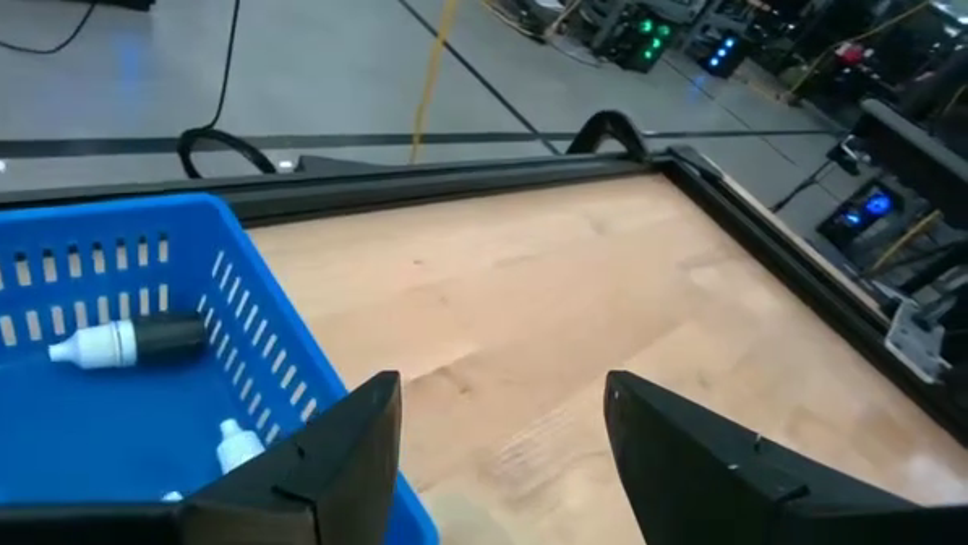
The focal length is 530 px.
From the hand's current position, the white-and-black bottle at 127,343 is to the left.
Depth-wise, along the approach, the white-and-black bottle at 127,343 lies in front of the fingers by seven centimetres.
Horizontally, the blue basket at 94,308 is offset from the gripper to the left.
In this image, the depth of the blue basket at 94,308 is roughly nineteen centimetres.
